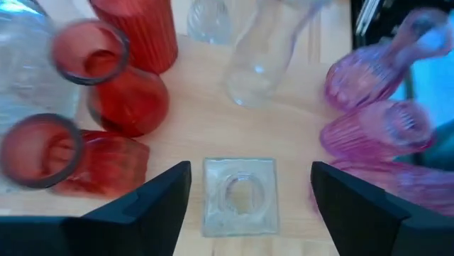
1. Advance the TCP 200 millimetres along its approach direction: would it remain short of the big red vase @ x=128, y=94?
No
2. Is the pointing axis of your fingers within 40 millimetres of the big red vase @ x=128, y=94?
No
